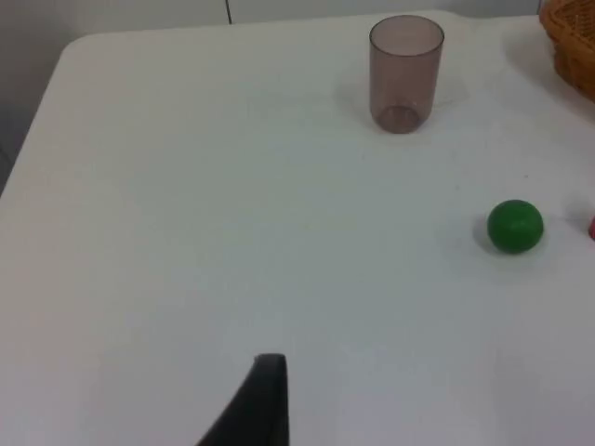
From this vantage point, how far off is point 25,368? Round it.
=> 44 centimetres.
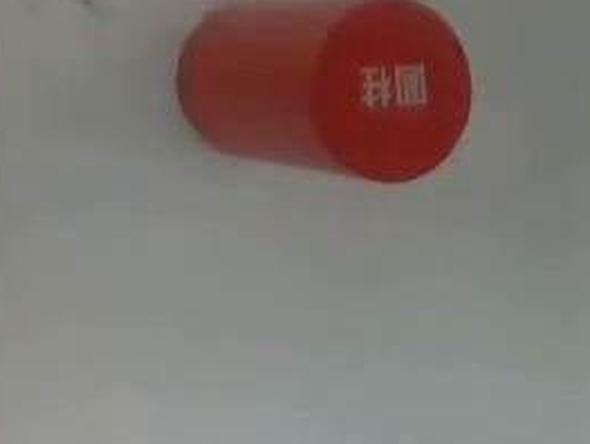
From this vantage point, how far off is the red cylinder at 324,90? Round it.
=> 22 centimetres.
